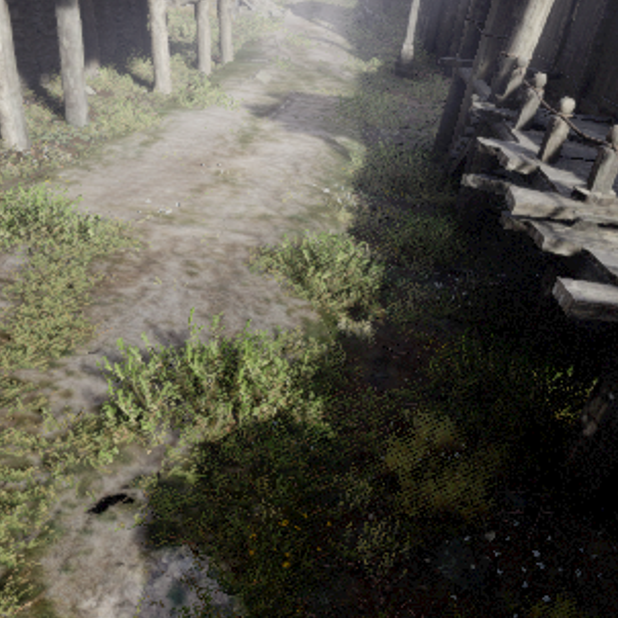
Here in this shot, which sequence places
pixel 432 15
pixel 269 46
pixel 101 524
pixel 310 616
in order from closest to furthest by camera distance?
pixel 310 616 < pixel 101 524 < pixel 269 46 < pixel 432 15

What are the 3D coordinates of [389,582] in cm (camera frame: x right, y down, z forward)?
(57, 190, 442)

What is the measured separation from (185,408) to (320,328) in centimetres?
253

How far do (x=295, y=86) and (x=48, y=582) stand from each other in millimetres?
19608

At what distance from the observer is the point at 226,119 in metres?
15.7

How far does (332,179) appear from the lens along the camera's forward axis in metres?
12.8

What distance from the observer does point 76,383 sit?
5.85 meters

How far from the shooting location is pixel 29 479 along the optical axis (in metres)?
4.76

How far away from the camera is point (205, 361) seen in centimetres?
577

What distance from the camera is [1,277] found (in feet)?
24.2

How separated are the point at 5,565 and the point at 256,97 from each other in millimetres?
16636

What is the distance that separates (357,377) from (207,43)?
59.9ft

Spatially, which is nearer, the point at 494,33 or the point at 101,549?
the point at 101,549

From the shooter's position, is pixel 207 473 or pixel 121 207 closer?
pixel 207 473

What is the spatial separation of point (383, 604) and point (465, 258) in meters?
6.58

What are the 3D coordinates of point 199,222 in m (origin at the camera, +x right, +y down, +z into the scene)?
(-1.50, -1.22, 9.67)

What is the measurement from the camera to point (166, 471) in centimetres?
492

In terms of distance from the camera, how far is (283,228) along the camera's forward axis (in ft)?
32.2

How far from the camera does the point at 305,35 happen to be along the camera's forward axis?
98.4 feet

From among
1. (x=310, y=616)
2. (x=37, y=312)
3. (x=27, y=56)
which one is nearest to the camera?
(x=310, y=616)

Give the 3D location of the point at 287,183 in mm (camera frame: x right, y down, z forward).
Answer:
(-324, -2233, 12007)

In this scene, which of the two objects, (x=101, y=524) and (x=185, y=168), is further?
(x=185, y=168)

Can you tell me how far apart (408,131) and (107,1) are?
9428 mm
